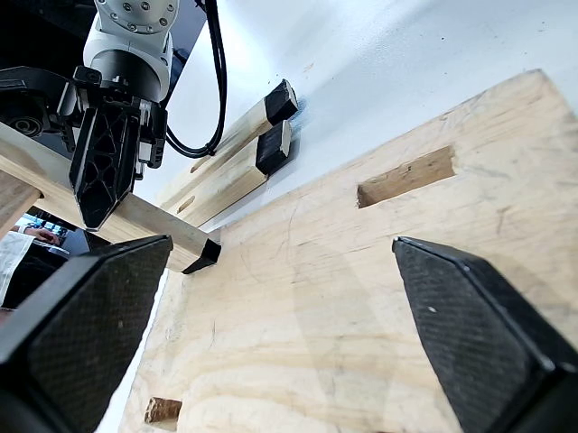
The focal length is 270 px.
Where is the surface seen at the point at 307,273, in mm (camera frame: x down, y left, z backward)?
(22, -10, -137)

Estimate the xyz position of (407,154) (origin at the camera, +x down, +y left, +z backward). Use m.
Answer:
(-0.035, -0.054, -0.124)

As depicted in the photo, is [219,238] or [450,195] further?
[219,238]

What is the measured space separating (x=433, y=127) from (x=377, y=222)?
52 millimetres

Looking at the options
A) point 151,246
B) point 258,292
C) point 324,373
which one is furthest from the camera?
point 258,292

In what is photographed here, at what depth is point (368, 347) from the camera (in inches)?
4.12

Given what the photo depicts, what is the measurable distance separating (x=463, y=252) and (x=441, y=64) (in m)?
0.12

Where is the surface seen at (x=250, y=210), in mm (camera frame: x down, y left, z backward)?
(-16, 29, -210)

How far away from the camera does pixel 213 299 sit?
183mm

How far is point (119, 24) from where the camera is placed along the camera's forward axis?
0.20 meters

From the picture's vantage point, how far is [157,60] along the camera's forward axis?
0.21 m

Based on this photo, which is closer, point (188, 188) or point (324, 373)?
point (324, 373)

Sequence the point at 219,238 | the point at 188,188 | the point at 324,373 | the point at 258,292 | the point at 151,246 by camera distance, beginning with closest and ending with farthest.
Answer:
the point at 151,246
the point at 324,373
the point at 258,292
the point at 219,238
the point at 188,188

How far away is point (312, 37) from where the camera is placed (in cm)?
26.0

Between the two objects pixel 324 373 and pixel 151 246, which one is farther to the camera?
pixel 324 373

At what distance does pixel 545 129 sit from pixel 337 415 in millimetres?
126

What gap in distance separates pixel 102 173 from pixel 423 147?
6.47 inches

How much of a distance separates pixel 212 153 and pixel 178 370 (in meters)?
0.19

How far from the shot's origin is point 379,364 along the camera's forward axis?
10.0 centimetres

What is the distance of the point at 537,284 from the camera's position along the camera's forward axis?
73 mm

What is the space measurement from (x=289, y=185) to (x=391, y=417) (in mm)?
140

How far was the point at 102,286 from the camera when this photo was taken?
63mm

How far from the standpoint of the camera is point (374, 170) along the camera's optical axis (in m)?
0.13
